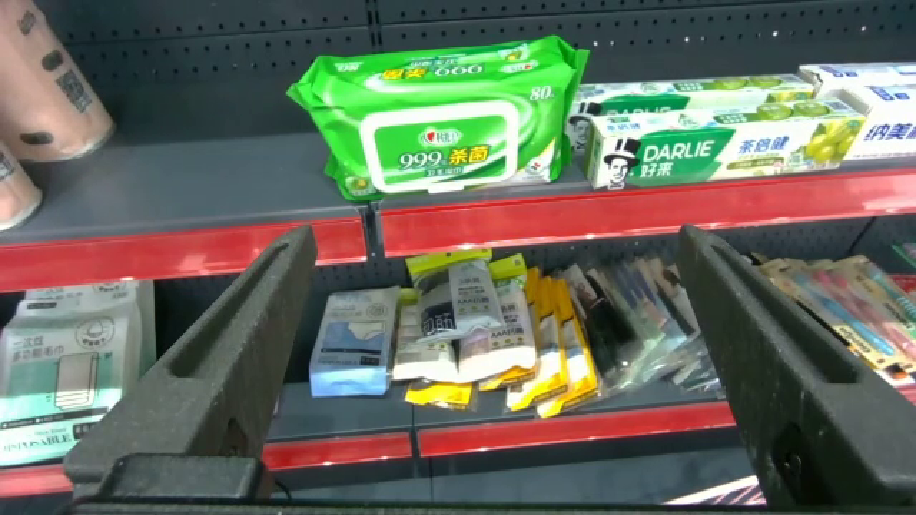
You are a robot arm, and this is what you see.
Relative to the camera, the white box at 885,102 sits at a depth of 40.5 centimeters.
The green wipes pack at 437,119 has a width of 10.7 centimeters.
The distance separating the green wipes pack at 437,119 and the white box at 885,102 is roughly 38.4 centimeters.
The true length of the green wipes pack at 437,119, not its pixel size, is 17.9 centimeters.
